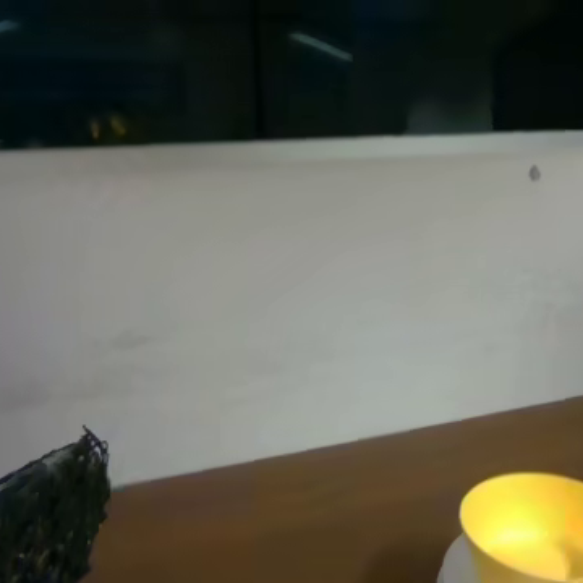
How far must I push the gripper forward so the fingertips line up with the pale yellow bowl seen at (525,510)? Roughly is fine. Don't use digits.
Twenty-two centimetres

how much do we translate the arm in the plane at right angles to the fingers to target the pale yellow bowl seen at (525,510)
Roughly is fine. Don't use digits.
Thirteen centimetres to the right, twenty-six centimetres down

